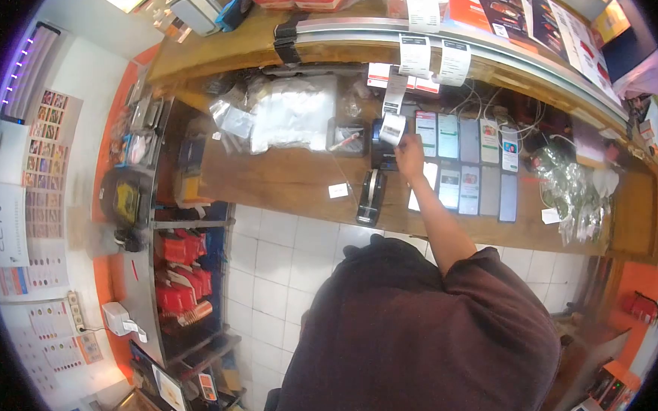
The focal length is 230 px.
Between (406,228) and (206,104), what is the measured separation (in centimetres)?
89.7

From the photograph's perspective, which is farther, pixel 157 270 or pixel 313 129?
pixel 157 270

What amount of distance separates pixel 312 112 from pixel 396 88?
308mm

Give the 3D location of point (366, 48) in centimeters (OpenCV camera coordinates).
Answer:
(7.0, -30.8, 37.4)

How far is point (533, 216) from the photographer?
1.931 feet

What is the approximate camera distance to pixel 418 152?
57.3 cm

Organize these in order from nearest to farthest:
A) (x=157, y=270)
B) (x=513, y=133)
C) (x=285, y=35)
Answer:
1. (x=285, y=35)
2. (x=513, y=133)
3. (x=157, y=270)

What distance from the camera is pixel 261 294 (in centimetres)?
173.2

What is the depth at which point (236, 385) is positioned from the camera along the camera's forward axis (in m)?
1.51

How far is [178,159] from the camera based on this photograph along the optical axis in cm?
165.7

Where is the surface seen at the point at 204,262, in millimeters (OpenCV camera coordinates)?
(-1016, 462, 1648)

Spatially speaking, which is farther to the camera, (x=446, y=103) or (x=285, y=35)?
(x=446, y=103)

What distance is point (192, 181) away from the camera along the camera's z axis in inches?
65.05

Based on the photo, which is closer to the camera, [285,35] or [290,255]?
[285,35]

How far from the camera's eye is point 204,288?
1610 mm

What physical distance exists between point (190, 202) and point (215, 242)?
1.277 ft

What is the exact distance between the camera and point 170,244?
4.848 ft

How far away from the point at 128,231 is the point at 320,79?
1.29 meters

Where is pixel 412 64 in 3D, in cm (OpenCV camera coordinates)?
(15.1, -25.7, 34.6)

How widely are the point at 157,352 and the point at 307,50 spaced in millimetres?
1792

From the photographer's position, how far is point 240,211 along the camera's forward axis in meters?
1.82

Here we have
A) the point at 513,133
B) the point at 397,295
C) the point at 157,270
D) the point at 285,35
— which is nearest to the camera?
the point at 397,295

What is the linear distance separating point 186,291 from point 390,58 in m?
1.96
